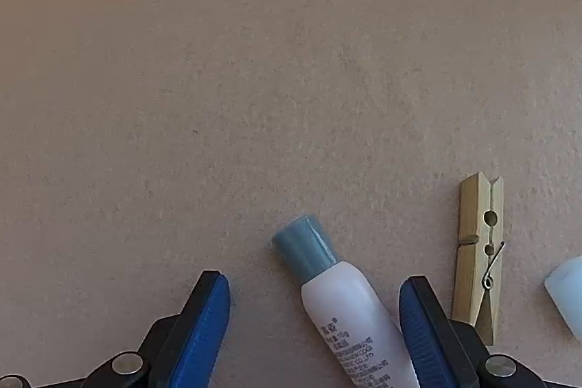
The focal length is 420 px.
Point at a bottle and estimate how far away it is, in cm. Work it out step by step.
Position in the image: (354, 332)
Edge pixels: (325, 343), (384, 305)
Size in the image = sqrt((384 - 325)**2 + (343 - 305)**2) = 70 px
Real size ~ 2.0 cm
Distance = focal length * real size / size in the image = 420 * 2.0 / 70 = 12.0 cm
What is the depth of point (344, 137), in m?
0.149
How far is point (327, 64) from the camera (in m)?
0.158
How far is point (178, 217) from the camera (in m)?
0.130
